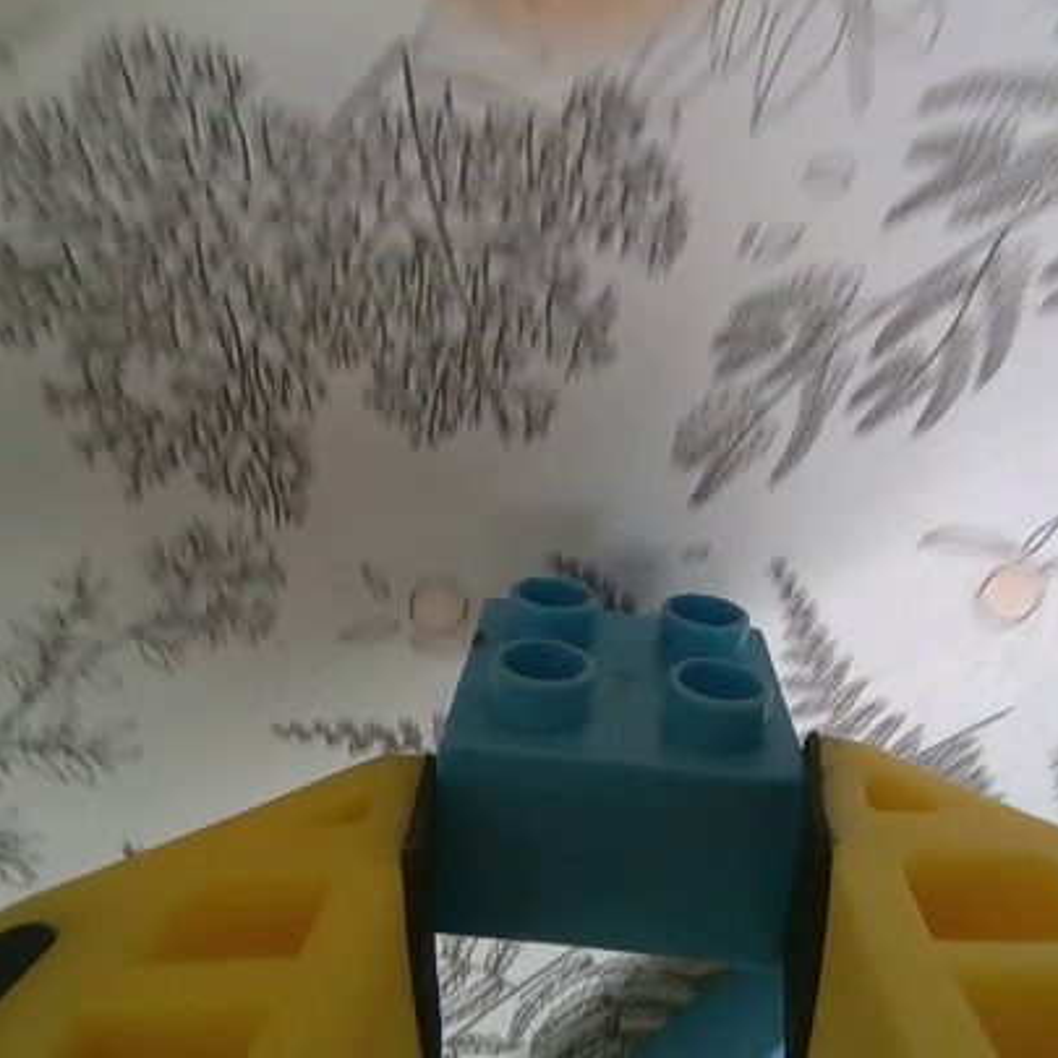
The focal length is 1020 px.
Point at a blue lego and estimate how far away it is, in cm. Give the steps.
Position in the image: (620, 764)
Endpoints: (440, 748), (801, 789)
Span in the image = √((801 - 440)² + (789 - 748)²) = 363 px
True span ≈ 3.0 cm
Distance from the camera = focal length · true span / span in the image = 1020 · 3.0 / 363 = 8.4 cm
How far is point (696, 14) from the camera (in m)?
0.118
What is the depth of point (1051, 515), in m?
0.128
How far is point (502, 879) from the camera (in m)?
0.085
